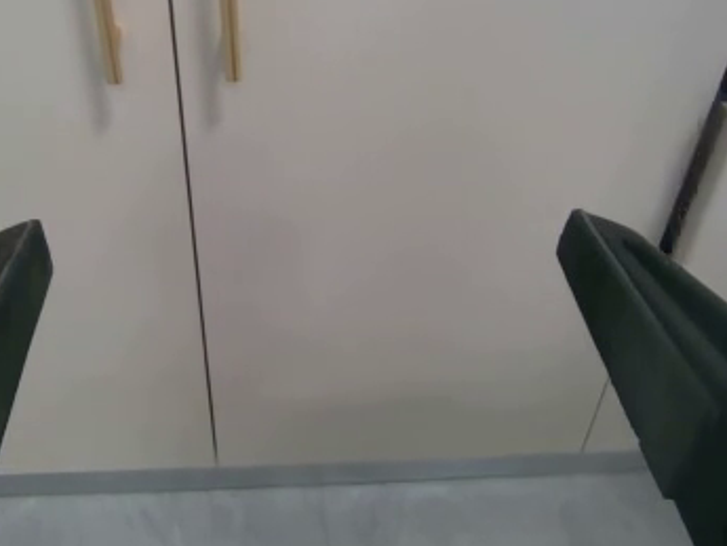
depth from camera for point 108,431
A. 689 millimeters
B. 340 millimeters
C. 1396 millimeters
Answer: A
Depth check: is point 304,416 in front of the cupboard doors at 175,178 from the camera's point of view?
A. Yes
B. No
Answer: B
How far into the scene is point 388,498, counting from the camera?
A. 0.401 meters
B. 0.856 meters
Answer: B
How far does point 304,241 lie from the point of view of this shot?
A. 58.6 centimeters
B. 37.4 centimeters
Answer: A
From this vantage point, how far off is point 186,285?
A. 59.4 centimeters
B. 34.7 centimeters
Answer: A
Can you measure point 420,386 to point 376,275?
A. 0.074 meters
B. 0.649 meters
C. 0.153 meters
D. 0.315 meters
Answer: C
